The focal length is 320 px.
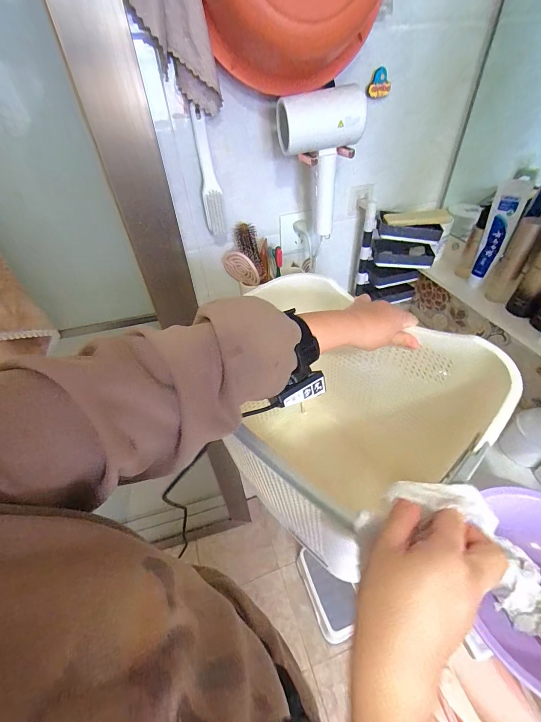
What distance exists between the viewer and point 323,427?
71.9cm

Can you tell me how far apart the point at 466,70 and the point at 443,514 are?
629mm

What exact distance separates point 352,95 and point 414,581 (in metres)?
0.504

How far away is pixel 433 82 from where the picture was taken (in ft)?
1.578

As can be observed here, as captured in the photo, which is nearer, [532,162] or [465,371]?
[465,371]

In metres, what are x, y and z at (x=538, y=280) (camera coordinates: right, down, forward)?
(0.434, -0.130, 0.511)

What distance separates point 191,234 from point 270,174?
6.87 inches

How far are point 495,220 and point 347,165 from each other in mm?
272

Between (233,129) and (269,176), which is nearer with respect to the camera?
(233,129)

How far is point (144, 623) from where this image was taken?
7.77 inches

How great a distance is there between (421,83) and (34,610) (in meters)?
0.723

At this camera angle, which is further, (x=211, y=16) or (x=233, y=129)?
(x=233, y=129)

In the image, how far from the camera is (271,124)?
476mm

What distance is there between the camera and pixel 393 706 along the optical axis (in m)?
0.169

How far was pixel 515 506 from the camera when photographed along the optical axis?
502 mm

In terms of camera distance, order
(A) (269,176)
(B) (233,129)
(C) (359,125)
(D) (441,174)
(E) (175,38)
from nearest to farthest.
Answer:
1. (E) (175,38)
2. (C) (359,125)
3. (B) (233,129)
4. (A) (269,176)
5. (D) (441,174)

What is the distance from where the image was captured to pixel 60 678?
0.151 meters

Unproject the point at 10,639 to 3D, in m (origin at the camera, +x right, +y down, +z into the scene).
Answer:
(-0.118, 0.126, 0.147)

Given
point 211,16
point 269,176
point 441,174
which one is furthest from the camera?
point 441,174

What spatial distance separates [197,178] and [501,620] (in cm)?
80.5

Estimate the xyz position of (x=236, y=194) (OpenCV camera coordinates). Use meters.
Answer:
(-0.062, -0.302, 0.576)

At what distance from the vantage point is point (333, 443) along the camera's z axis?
70.9 centimetres

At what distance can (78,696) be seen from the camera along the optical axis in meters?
0.150
